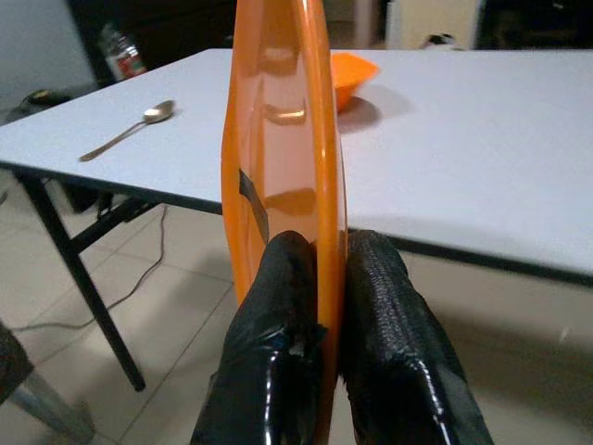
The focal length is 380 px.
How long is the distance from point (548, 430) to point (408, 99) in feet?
2.437

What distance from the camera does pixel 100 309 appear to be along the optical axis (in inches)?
30.78

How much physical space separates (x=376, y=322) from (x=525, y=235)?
0.275 m

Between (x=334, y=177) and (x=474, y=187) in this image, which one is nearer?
(x=334, y=177)

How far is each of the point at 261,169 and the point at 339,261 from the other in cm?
9.9

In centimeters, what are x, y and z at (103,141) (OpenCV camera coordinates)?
(-27.0, -10.8, 52.6)

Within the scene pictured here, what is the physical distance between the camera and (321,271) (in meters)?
0.068

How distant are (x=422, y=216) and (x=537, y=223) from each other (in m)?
0.086

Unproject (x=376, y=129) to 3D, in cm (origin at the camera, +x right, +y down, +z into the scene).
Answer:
(10.1, -11.2, 47.5)

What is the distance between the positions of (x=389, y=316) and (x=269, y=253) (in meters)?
0.029

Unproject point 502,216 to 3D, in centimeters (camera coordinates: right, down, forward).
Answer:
(16.8, -0.2, 30.7)

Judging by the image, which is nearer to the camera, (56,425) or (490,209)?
(490,209)

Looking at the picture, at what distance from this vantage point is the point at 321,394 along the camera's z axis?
6.5 centimetres

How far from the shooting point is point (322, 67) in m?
0.071

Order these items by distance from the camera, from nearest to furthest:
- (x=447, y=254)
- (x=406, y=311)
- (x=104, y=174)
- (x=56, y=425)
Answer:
(x=406, y=311)
(x=447, y=254)
(x=104, y=174)
(x=56, y=425)

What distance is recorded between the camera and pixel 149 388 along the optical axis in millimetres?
902

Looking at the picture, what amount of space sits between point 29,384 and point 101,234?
0.310 meters

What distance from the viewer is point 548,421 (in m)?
0.790

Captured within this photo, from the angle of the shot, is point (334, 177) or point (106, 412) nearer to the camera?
point (334, 177)

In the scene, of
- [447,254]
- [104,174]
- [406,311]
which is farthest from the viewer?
[104,174]

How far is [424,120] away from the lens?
1.594ft

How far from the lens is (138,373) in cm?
88.1

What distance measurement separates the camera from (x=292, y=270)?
2.79 inches
